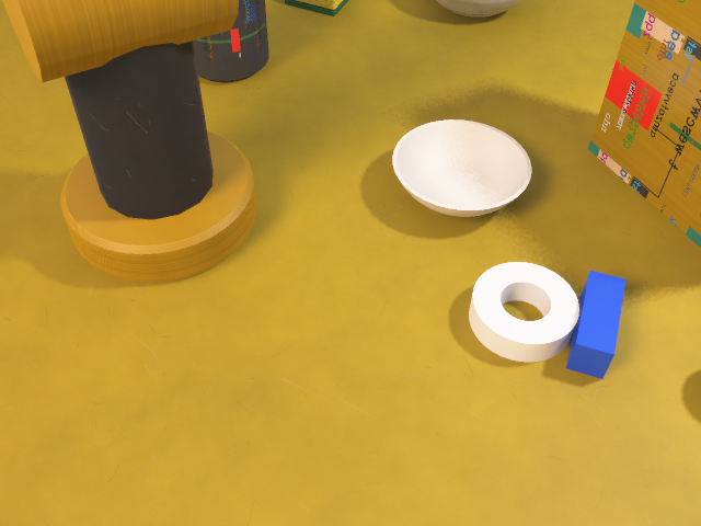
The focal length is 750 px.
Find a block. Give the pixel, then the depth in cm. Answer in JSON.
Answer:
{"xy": [596, 324], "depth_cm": 45.5}

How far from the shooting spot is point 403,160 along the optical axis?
0.565m

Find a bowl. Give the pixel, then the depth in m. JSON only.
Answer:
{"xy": [461, 167], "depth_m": 0.584}

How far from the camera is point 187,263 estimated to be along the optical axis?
0.496 metres

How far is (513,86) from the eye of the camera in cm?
66.4

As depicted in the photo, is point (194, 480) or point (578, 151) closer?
point (194, 480)

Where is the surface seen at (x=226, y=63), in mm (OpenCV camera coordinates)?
(-106, -170, 639)

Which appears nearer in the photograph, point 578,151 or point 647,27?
point 647,27

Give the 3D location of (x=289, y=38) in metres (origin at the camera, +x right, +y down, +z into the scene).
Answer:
(-0.057, -0.211, 0.710)

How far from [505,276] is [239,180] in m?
0.193

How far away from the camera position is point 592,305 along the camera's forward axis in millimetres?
465

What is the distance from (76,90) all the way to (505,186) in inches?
12.00

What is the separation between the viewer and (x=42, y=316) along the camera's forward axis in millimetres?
485

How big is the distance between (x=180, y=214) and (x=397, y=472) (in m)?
0.220

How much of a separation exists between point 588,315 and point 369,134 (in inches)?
9.64

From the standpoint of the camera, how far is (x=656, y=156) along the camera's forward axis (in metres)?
0.541

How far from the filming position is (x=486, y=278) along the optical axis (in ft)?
1.598

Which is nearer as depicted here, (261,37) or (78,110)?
(78,110)

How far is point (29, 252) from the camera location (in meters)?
0.522
